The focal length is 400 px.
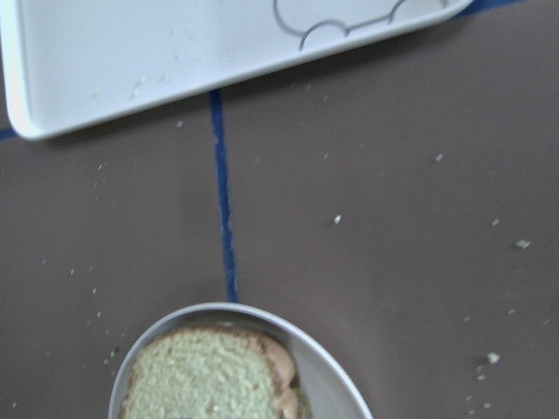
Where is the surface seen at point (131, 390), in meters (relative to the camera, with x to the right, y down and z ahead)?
(-0.095, 0.117, 0.258)

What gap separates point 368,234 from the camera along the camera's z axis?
249 millimetres

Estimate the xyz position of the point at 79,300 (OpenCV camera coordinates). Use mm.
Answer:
(-170, 78, 340)

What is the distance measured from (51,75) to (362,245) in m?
0.301

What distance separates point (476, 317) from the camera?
0.747ft

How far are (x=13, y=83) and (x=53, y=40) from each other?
0.055 meters

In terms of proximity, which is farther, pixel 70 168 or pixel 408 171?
pixel 70 168

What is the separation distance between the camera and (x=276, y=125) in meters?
0.271

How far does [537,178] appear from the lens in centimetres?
21.6

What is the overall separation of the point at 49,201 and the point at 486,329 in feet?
1.146

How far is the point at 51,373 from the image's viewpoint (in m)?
0.354

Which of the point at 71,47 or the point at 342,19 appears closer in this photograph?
the point at 342,19

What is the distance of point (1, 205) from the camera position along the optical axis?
37.6 cm

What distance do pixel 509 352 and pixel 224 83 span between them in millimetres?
240

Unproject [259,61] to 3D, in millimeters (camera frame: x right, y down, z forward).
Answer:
(-14, -99, 272)

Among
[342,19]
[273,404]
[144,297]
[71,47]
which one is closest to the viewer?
[273,404]

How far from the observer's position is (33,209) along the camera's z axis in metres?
0.360

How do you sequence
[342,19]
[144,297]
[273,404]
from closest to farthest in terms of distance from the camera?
[273,404], [342,19], [144,297]

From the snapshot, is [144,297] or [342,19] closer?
[342,19]

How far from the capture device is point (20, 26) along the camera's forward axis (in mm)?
360

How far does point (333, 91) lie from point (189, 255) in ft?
0.505

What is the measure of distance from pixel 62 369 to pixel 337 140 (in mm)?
304

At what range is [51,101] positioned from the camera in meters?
0.348
